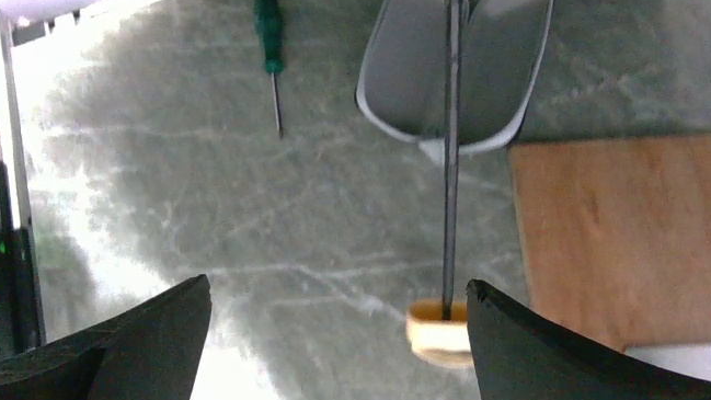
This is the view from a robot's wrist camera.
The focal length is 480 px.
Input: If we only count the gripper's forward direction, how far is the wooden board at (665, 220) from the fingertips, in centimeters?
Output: Roughly 16.4 cm.
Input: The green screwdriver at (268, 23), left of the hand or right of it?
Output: Left, no doubt.
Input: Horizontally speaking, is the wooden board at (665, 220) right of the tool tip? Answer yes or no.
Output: Yes
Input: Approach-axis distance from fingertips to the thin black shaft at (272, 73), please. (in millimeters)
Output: I'd say 328 mm.
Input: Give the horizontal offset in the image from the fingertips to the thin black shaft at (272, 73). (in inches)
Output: Roughly 2.9 in to the left.
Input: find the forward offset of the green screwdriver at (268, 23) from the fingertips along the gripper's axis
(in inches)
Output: The green screwdriver at (268, 23): 14.4 in.
